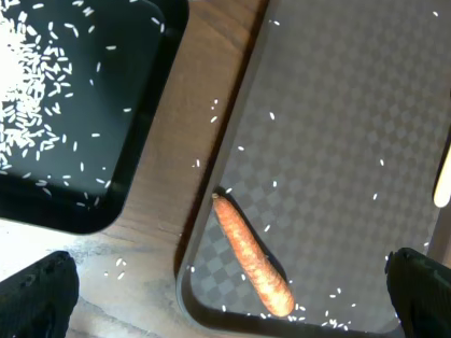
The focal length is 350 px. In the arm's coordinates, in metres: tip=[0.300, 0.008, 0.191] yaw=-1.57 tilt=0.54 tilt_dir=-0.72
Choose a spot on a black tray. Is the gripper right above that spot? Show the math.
Black tray: at (362, 57)
Spot straight below the gripper: (136, 172)
Gap right in the image ≈ 0.216 m
Gap up in the image ≈ 0.107 m
Image right, in the arm's axes = (cos(yaw), sin(yaw)) = (cos(-1.57), sin(-1.57)) = (0.001, -1.000)
Image up, in the arm's axes = (-sin(yaw), cos(yaw)) = (1.000, 0.001)
Move = gap right × image right + gap up × image up = 0.216 × (0.001, -1.000) + 0.107 × (1.000, 0.001) = (0.107, -0.216) m
New position = tip + move = (0.300, 0.008) + (0.107, -0.216) = (0.407, -0.208) m
Distance to move = √(0.107² + (-0.216)²) = 0.241 m
Lined up (within 0.02 m)? 0.241 ≥ 0.02, so no
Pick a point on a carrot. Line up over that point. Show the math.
Carrot: at (268, 283)
Spot straight below the gripper: (136, 172)
Gap right in the image ≈ 0.106 m
Gap up in the image ≈ -0.097 m
Image right, in the arm's axes = (cos(yaw), sin(yaw)) = (cos(-1.57), sin(-1.57)) = (0.001, -1.000)
Image up, in the arm's axes = (-sin(yaw), cos(yaw)) = (1.000, 0.001)
Move = gap right × image right + gap up × image up = 0.106 × (0.001, -1.000) + (-0.097) × (1.000, 0.001) = (-0.097, -0.106) m
New position = tip + move = (0.300, 0.008) + (-0.097, -0.106) = (0.203, -0.098) m
Distance to move = √((-0.097)² + (-0.106)²) = 0.144 m
Lined up already (within 0.02 m)? 0.144 ≥ 0.02, so no
